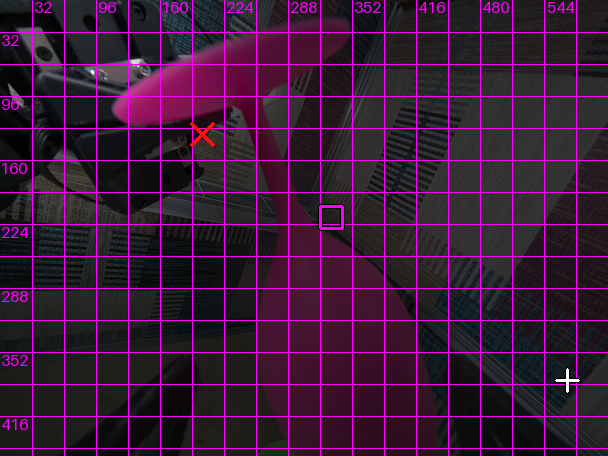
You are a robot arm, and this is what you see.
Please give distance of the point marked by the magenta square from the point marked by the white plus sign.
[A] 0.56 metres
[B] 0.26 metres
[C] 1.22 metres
[A]
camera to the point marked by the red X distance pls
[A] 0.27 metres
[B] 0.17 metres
[B]
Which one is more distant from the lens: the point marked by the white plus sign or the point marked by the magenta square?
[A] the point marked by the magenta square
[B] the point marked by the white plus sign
[A]
